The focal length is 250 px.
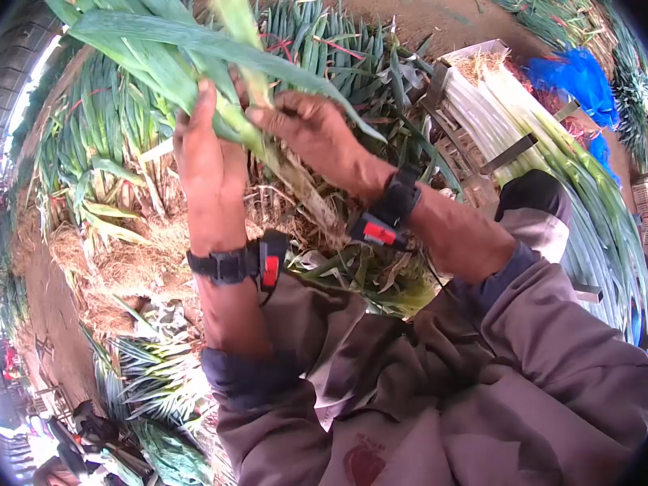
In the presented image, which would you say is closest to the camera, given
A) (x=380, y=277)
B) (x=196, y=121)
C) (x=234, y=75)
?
(x=196, y=121)

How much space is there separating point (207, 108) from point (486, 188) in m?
0.686

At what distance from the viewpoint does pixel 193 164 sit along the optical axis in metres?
0.198

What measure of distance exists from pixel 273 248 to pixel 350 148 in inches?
5.21

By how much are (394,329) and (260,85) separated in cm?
43.6

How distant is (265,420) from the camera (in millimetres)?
211

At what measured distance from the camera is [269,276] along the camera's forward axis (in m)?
0.270

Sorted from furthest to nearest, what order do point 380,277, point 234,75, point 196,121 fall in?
1. point 380,277
2. point 234,75
3. point 196,121

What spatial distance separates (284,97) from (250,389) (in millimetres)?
330

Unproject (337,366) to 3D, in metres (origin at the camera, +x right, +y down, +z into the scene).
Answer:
(0.023, 0.208, 0.382)

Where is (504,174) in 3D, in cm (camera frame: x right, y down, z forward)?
(47.6, -17.8, 51.1)

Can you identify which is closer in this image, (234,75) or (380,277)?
(234,75)

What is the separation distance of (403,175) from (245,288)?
0.210 meters

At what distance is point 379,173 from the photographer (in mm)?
244

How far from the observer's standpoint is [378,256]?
690 mm

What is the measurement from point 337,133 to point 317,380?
0.358m

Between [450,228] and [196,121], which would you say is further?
[450,228]

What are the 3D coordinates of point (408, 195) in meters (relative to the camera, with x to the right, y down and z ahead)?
(0.087, -0.049, 0.245)

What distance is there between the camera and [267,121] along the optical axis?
24.3 cm

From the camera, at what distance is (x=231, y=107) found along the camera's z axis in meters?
0.232

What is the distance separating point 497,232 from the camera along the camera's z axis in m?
0.238

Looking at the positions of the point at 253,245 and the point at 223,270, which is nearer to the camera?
the point at 223,270

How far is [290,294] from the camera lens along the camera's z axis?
0.383 metres
